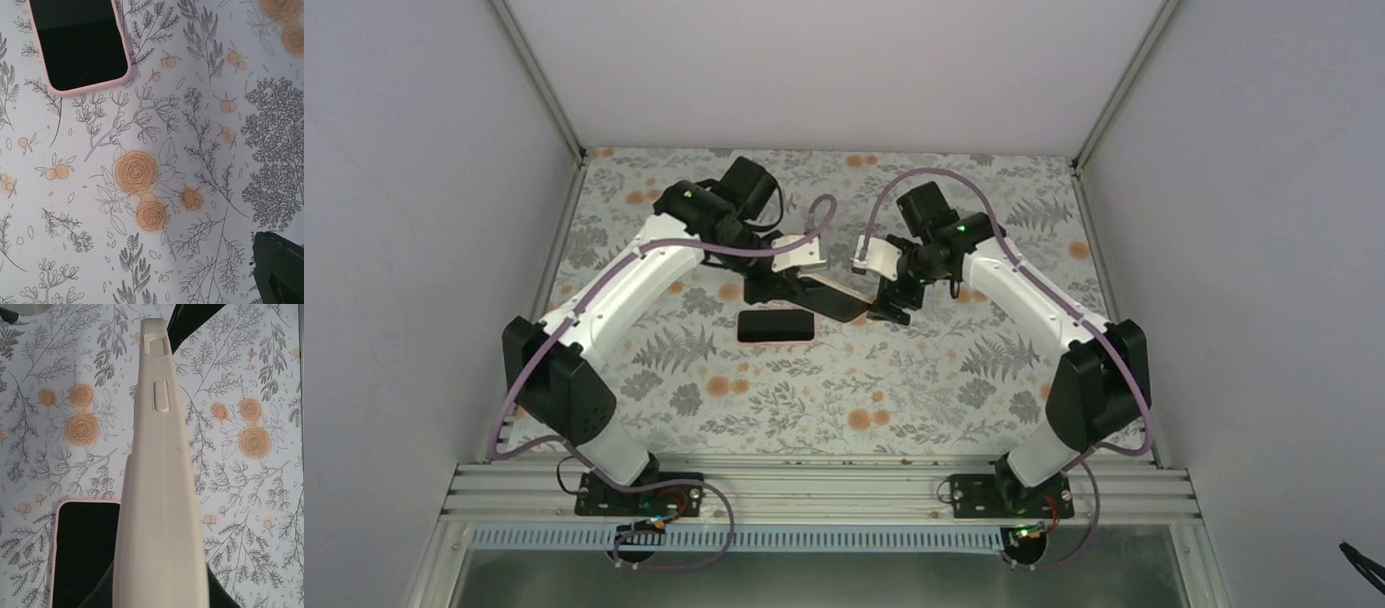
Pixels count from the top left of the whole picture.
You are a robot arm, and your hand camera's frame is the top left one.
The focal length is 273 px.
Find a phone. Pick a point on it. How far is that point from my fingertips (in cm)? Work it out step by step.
Where the fingertips would meet: pixel (126, 251), depth ≈ 9.5 cm
Phone: pixel (79, 40), depth ≈ 23.4 cm
Ahead = object depth - fingertip depth = 23.4 - 9.5 = 13.9 cm
Right of the fingertips ≈ -3.8 cm
Down from the fingertips ≈ -13.2 cm
Distance = √(ahead² + right² + down²) = √(13.9² + (-3.8)² + (-13.2)²) = 19.5 cm
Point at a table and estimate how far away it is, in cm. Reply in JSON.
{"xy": [232, 209], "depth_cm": 24.7}
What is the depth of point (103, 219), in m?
0.24
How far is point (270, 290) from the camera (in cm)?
8.9
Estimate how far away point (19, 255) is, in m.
0.23
